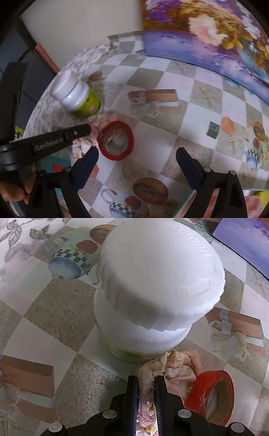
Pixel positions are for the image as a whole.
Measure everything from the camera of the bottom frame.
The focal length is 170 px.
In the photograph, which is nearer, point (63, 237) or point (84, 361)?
point (84, 361)

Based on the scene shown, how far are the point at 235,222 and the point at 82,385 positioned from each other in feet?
0.943

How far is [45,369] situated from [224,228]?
0.959ft

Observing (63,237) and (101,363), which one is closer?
(101,363)

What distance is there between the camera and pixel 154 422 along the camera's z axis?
11.1 cm

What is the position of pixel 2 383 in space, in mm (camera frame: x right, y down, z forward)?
(-125, 50, 121)

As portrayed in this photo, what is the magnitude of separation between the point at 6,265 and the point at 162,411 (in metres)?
0.224

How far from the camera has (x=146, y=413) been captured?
111 millimetres

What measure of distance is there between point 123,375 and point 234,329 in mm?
135

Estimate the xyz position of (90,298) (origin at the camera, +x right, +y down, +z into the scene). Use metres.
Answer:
(-0.042, -0.027, 0.162)

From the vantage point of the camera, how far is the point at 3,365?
0.127m

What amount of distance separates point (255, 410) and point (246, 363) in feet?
0.196

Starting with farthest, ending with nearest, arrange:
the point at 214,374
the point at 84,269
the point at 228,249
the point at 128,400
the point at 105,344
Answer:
the point at 228,249 → the point at 84,269 → the point at 105,344 → the point at 214,374 → the point at 128,400

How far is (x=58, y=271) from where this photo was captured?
167 millimetres

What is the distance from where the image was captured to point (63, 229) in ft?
0.618

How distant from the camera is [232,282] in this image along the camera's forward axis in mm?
201

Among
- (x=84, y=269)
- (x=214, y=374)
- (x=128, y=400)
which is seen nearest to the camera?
(x=128, y=400)

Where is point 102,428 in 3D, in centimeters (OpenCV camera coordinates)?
(-1.5, 4.5, 6.8)

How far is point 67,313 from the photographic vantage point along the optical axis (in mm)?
153

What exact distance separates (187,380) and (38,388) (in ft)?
0.425

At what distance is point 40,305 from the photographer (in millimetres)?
152

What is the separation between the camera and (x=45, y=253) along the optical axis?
0.172 meters
